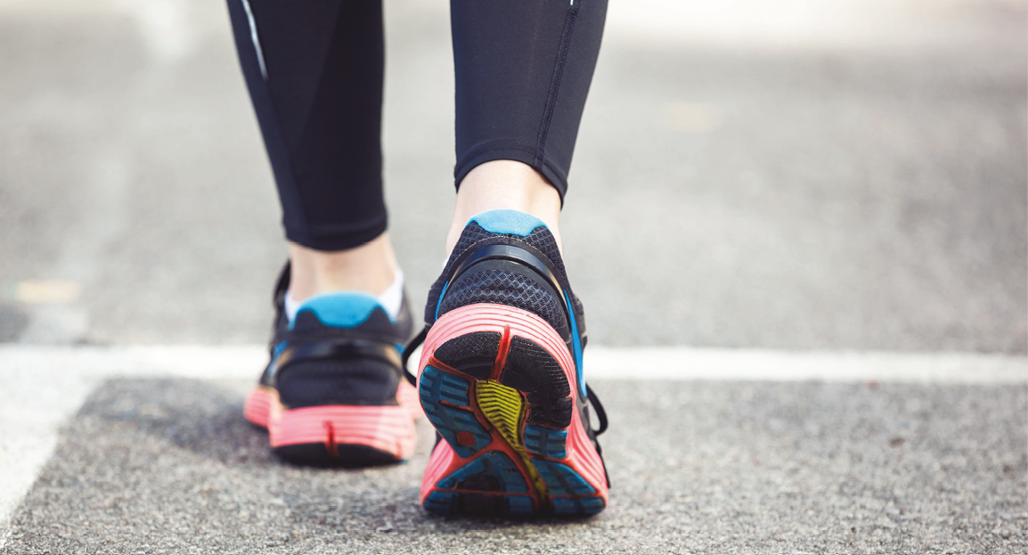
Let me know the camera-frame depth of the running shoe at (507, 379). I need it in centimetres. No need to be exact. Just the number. 57
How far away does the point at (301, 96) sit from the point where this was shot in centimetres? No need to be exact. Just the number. 71
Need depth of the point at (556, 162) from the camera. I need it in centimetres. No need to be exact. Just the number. 61
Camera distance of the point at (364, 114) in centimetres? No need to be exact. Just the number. 73
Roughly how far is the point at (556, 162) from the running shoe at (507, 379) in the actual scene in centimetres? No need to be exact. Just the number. 13
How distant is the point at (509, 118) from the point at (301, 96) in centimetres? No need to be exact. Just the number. 18
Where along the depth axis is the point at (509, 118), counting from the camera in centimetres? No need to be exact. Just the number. 59
